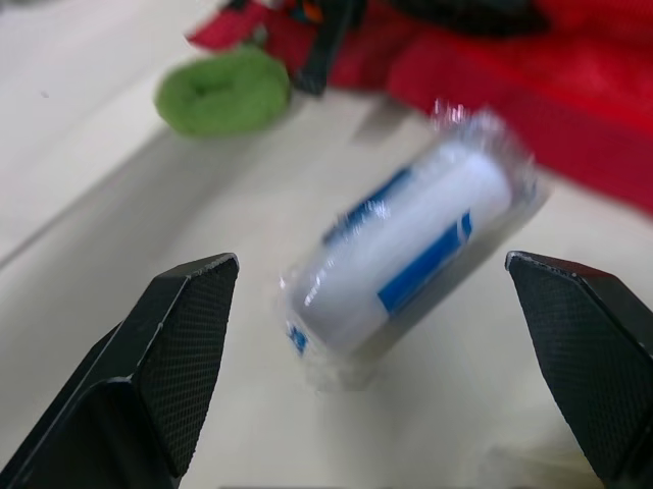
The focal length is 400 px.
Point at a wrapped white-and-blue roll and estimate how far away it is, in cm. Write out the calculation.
Position in the image: (408, 256)
Edges: (358, 203), (448, 293)
Span in the image = √((448 - 358)² + (293 - 203)²) = 127 px
Physical span ≈ 4.3 cm
Depth = focal length · physical span / span in the image = 400 · 4.3 / 127 = 13.5 cm
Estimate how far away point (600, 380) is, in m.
0.07
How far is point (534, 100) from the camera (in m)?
0.16
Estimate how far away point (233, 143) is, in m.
0.20
